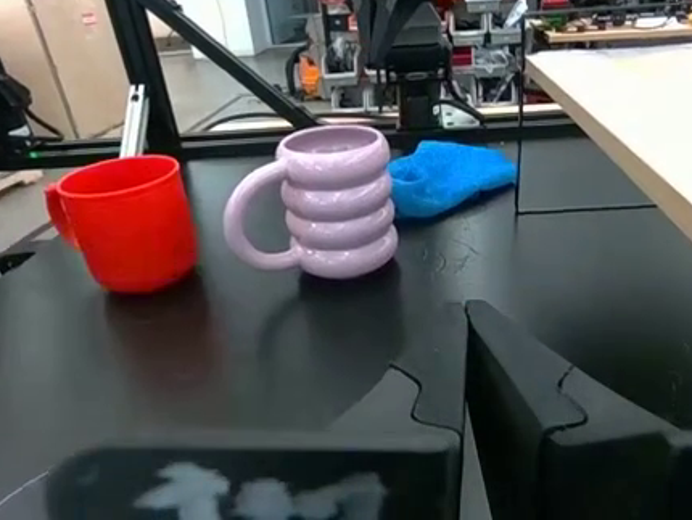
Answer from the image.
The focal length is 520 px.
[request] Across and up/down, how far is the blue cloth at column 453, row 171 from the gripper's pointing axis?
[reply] Move the gripper 0.033 meters right and 0.077 meters down.
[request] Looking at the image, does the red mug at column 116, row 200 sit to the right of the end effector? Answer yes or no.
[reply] no
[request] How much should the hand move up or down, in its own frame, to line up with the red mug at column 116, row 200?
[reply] The TCP, moving up or down in the tool frame to center on the red mug at column 116, row 200, needs to go 0.053 meters down.
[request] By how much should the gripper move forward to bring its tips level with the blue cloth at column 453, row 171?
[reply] 0.440 meters in the pointing direction.
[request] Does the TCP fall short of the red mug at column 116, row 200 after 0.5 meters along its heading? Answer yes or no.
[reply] no
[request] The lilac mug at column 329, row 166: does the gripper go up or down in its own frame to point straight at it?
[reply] To aim directly at the lilac mug at column 329, row 166, the end effector must shift, in its own frame, down.
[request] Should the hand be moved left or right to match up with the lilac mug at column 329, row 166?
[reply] Easy: left.
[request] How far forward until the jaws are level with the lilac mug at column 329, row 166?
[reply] About 0.266 meters, forward only.
